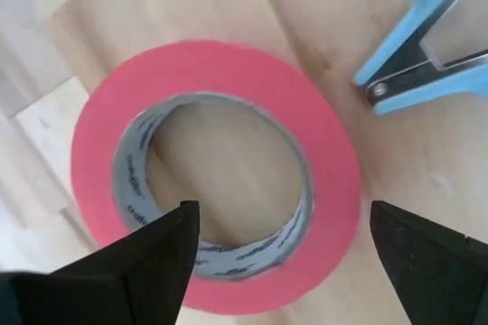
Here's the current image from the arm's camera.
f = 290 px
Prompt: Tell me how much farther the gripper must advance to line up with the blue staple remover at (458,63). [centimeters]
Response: 1.2 cm

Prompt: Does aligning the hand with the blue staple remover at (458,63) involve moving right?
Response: Yes

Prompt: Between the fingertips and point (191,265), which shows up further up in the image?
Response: The fingertips

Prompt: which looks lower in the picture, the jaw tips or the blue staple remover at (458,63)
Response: The jaw tips

